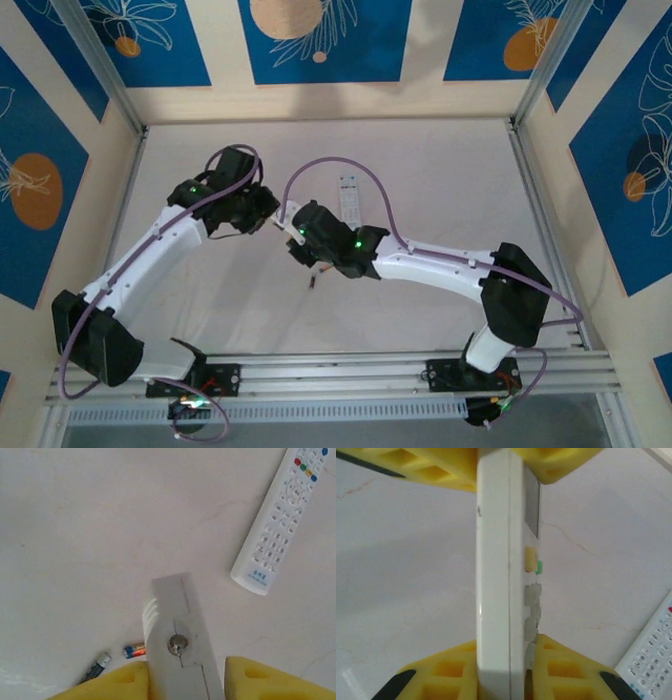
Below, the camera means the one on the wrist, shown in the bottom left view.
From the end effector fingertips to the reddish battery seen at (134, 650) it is 21.8 cm.
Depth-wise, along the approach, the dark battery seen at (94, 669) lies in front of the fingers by 14.1 cm.
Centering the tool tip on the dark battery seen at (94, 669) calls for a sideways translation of 8.0 cm to the left.
